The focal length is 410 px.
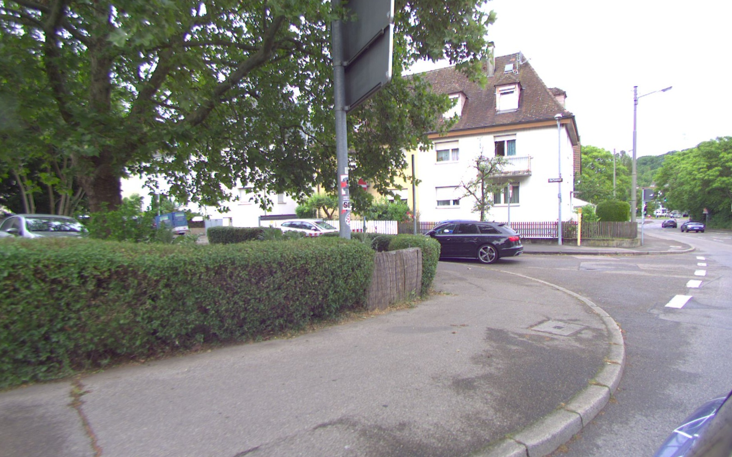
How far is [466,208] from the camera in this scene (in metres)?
26.9

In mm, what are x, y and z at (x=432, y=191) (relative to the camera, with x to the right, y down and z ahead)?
(4469, -2420, 27903)

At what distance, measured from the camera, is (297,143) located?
10101mm

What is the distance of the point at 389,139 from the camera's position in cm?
874

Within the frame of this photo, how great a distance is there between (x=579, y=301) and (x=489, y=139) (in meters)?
20.0

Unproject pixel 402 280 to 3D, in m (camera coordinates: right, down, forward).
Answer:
(0.65, 0.88, 7.32)

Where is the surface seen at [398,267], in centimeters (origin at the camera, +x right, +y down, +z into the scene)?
(51, 59, 662)

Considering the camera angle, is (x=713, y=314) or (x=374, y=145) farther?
(x=374, y=145)

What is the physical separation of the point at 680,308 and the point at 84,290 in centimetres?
889

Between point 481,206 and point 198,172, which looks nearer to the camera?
point 198,172

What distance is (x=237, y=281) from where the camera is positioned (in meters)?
4.17

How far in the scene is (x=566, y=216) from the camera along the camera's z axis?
24.2m

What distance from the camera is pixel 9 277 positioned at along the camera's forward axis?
2.98 m

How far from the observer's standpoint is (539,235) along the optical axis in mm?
24912

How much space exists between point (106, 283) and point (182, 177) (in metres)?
9.74

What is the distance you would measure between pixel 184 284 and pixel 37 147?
5.51m

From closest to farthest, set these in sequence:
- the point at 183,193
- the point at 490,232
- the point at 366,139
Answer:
1. the point at 366,139
2. the point at 183,193
3. the point at 490,232

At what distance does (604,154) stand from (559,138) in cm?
5576

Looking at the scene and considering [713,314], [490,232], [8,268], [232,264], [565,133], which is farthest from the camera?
[565,133]

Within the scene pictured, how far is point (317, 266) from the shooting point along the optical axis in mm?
4896

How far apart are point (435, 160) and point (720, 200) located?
56.7 meters

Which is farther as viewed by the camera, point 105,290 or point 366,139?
point 366,139

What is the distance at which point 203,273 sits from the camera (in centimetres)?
393
